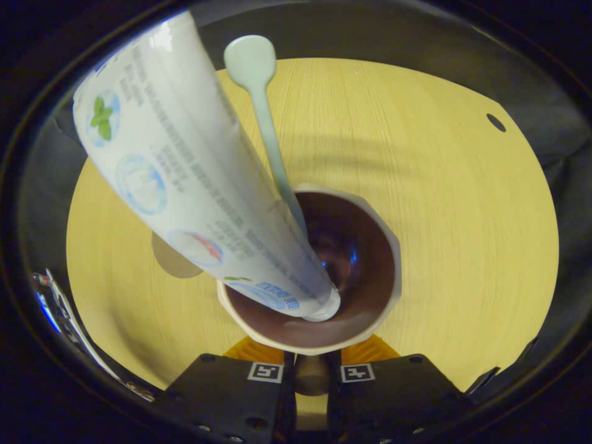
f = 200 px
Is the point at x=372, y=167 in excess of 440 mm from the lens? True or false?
False
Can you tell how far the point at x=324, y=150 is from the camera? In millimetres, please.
I'd say 206 mm.
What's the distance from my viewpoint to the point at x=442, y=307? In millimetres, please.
The depth is 155 mm.
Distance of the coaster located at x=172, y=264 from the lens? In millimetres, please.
Around 190 mm.
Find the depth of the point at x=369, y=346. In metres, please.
About 0.077 m.
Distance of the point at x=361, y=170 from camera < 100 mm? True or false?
False
